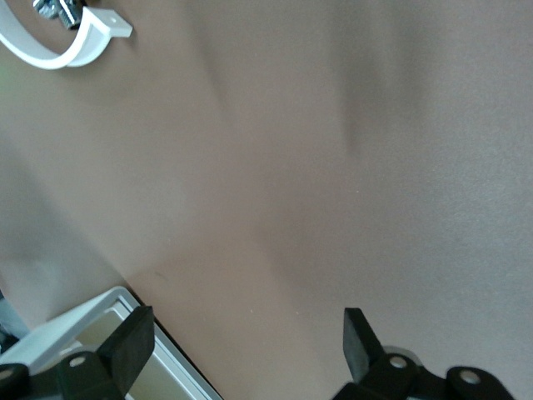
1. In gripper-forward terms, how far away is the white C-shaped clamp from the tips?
0.089 m
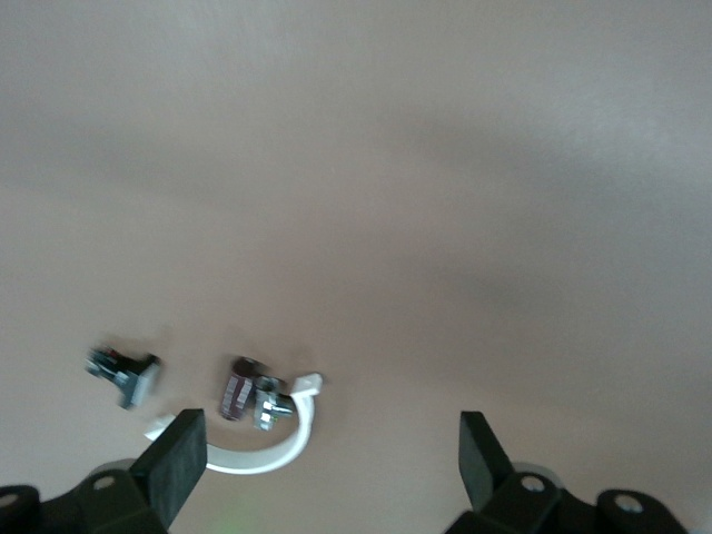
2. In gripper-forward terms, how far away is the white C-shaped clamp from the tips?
0.302 m
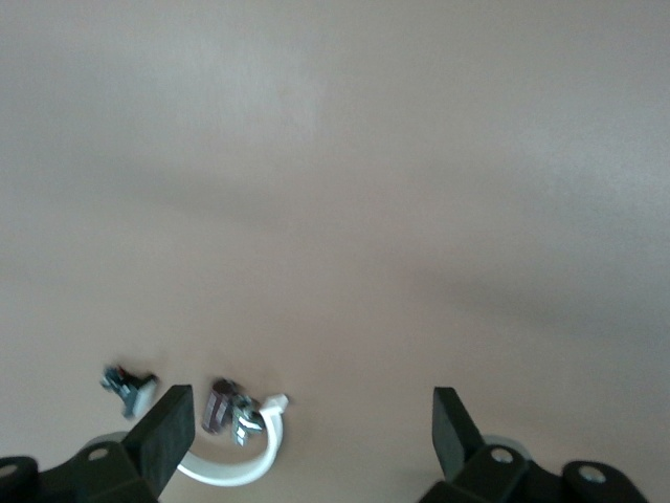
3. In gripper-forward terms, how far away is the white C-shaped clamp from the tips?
0.334 m
